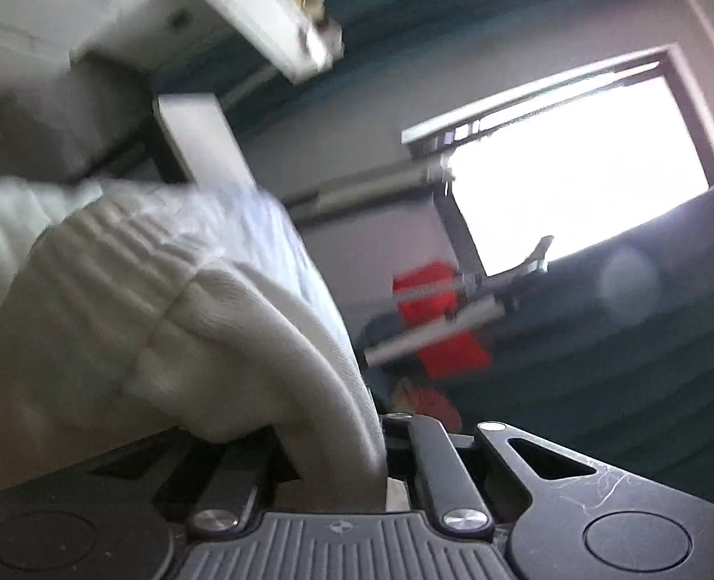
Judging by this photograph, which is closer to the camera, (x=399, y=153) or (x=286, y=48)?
(x=286, y=48)

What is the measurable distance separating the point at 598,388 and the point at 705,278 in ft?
2.378

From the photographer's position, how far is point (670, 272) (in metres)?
1.483

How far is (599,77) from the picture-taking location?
1591 mm

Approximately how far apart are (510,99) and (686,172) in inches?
38.27

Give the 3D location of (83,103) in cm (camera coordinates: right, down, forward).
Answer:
(-93.2, -64.3, 113.8)

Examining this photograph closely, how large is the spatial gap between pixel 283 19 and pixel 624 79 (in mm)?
1603

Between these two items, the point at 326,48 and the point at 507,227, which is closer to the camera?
the point at 326,48

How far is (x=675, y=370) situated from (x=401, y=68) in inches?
71.93

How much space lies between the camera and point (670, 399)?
4.945 ft

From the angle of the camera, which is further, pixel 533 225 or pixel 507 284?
pixel 533 225

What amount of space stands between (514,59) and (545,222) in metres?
0.760

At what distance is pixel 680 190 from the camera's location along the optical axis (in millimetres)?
1542

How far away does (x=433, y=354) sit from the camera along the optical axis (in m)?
1.368

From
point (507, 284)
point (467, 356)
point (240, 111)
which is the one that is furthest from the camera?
point (240, 111)

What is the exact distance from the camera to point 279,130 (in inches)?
69.91

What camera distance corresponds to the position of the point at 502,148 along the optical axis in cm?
175.9

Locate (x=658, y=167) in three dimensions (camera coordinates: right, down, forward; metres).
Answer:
(1.435, -0.575, 1.591)

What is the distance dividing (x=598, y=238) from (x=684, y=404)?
90.0 centimetres

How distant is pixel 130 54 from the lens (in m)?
1.347

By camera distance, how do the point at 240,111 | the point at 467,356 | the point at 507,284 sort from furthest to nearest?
the point at 240,111 → the point at 467,356 → the point at 507,284

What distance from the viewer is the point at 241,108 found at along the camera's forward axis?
162.1cm

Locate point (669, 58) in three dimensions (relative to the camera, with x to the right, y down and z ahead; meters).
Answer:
(1.609, -1.170, 1.486)
